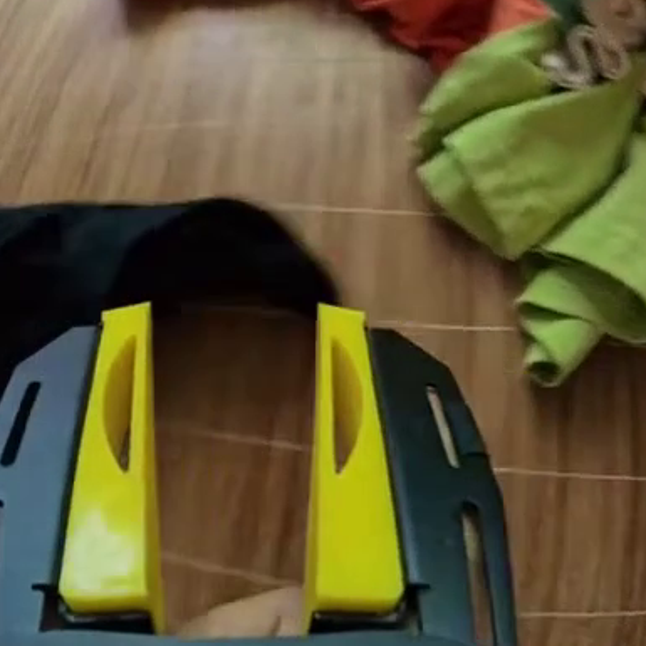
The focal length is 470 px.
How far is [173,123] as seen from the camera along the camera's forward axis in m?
0.405

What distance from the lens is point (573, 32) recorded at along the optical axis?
0.293m

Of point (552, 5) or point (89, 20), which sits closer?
point (552, 5)

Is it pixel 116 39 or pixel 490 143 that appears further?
pixel 116 39

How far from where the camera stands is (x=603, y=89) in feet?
0.938

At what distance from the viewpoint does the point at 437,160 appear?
339 millimetres

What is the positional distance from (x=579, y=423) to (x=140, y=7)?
2.079 ft

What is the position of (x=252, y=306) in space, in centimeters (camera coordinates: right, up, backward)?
(-5.1, 1.2, -33.4)

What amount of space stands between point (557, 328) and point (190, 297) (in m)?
0.255

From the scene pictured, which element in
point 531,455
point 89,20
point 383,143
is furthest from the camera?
point 89,20

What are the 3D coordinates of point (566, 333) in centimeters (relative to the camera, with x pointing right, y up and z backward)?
(15.5, -0.5, -28.1)

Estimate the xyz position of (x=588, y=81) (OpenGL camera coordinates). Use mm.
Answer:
(196, 170, -288)

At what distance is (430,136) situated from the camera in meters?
0.353

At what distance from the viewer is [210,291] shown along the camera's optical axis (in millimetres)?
333

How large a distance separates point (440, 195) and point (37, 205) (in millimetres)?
358

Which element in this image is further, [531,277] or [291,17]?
[291,17]

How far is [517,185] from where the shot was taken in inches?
11.88

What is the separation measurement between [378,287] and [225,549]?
0.207m

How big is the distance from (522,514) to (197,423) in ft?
0.739

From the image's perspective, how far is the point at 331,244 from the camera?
34.9cm

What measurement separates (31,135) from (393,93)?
1.261ft

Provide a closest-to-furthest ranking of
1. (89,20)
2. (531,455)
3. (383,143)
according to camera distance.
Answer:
(531,455) < (383,143) < (89,20)

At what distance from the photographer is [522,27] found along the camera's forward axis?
303mm
